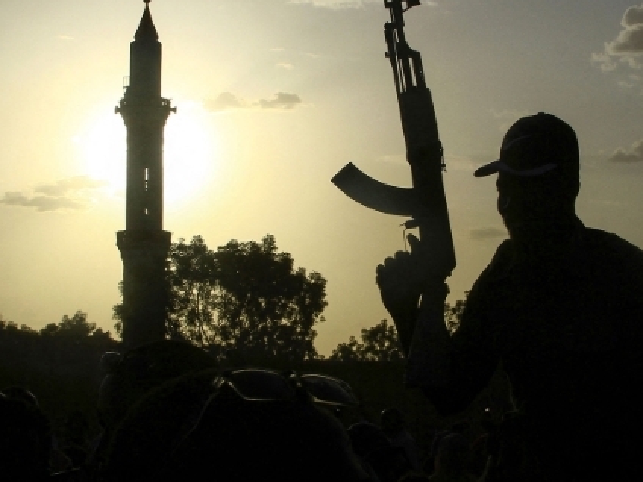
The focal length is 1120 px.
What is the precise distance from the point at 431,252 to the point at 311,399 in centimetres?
144

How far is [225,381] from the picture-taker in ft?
5.78

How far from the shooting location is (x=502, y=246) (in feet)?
10.2

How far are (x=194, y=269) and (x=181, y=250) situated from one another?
1769 millimetres

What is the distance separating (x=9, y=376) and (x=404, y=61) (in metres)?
53.2

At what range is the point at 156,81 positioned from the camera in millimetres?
53651

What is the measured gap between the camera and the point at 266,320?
3151 inches

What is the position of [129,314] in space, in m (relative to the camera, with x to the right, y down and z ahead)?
(-8.78, 3.37, 51.76)

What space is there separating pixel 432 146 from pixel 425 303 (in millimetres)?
622

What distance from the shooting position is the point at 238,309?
79.4 m

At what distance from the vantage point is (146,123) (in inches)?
2065

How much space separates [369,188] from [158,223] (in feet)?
161

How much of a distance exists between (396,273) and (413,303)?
0.31 ft

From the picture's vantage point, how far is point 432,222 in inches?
129

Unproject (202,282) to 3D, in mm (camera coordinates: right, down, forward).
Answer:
(-8382, 2938, 79506)

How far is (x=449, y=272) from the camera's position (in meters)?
3.11

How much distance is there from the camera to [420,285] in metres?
3.08

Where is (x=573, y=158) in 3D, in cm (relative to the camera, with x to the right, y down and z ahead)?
(67, -22, 297)
